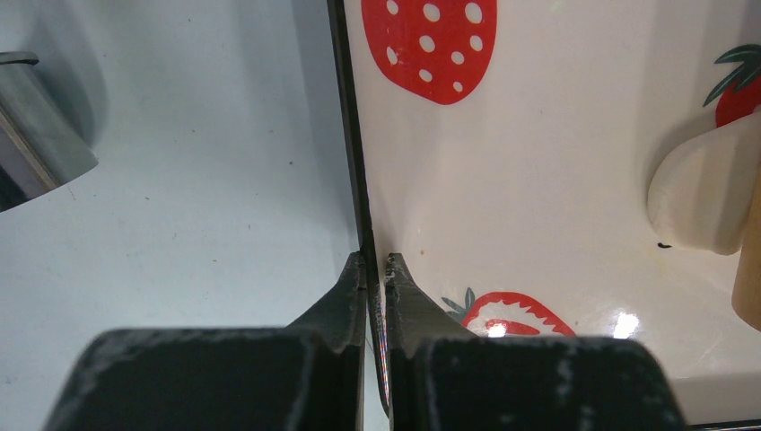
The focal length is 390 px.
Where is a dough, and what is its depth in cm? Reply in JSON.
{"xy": [704, 180], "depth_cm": 14.2}
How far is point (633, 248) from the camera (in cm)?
16.2
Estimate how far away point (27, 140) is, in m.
0.11
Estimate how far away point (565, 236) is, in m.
0.16
